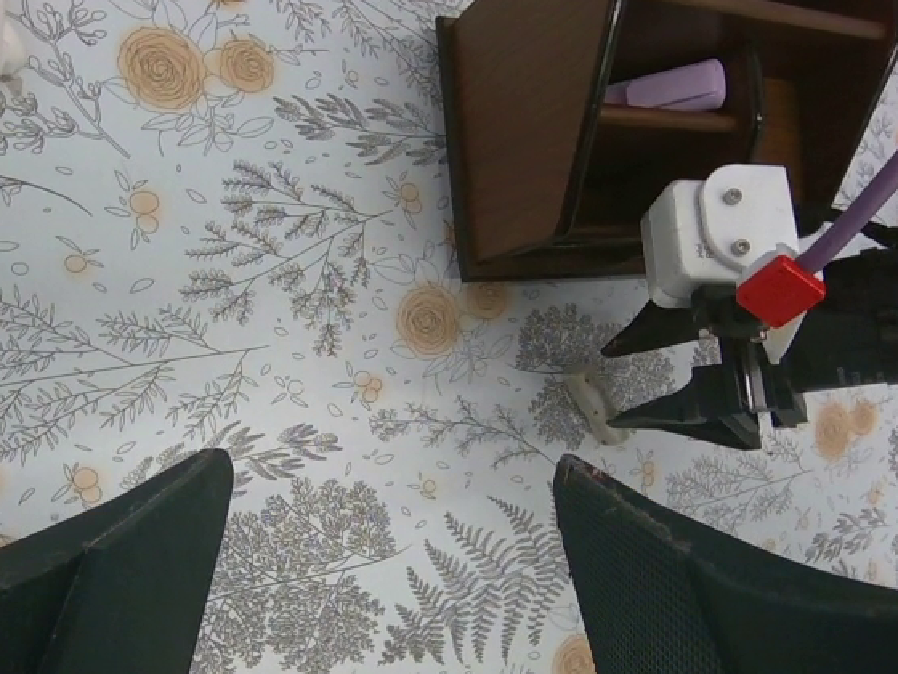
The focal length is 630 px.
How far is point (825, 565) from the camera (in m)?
0.49
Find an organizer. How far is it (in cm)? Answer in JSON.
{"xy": [557, 170], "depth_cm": 27.4}
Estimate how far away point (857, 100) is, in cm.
32.1
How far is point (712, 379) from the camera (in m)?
0.26
